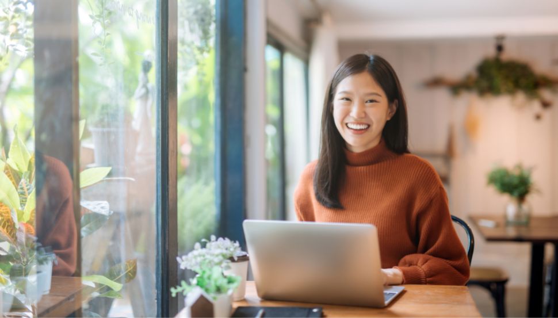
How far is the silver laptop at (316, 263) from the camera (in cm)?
135.1
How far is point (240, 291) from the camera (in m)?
1.479
